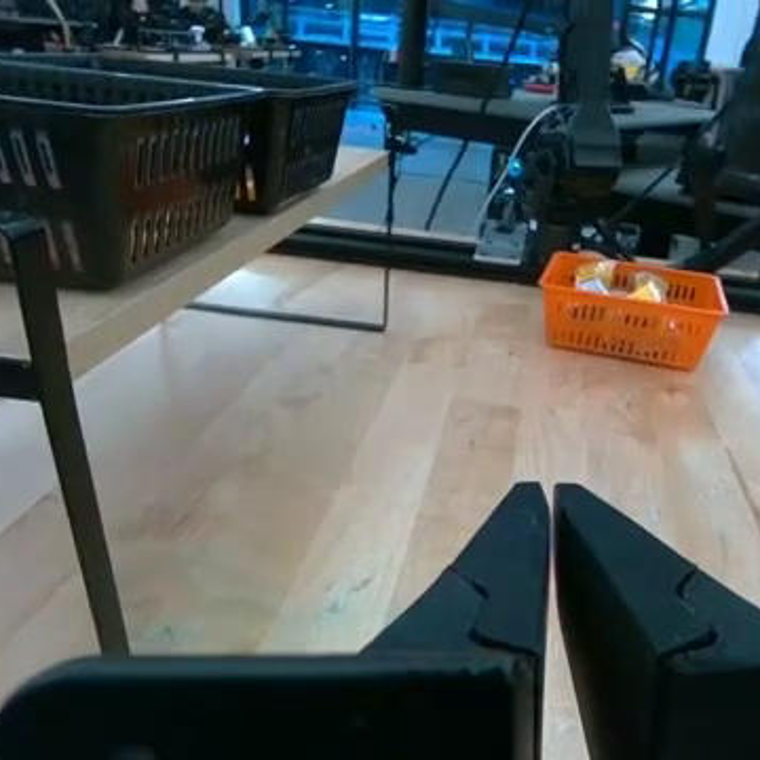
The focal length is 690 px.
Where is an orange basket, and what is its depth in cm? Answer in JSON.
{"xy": [655, 334], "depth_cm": 56.6}
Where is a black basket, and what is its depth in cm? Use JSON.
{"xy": [98, 150], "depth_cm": 18.2}
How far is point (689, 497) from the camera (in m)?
0.408
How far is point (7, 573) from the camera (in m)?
0.307
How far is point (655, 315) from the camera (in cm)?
55.8
